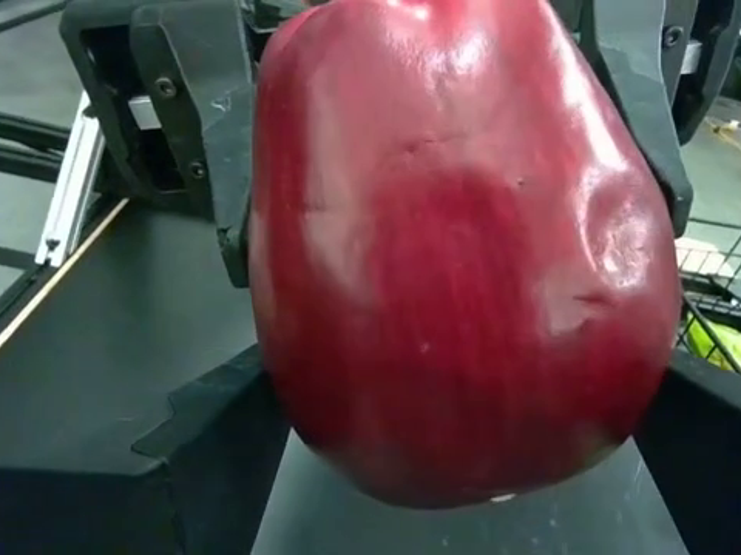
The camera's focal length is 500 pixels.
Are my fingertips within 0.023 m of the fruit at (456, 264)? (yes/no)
No

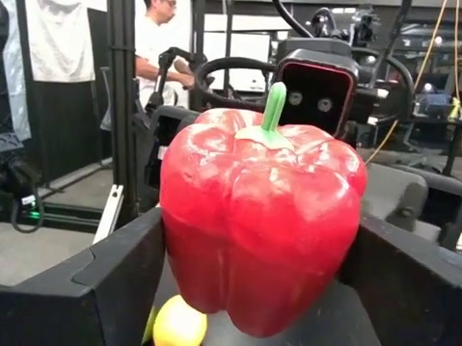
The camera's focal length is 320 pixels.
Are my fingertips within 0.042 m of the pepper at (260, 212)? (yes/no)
Yes

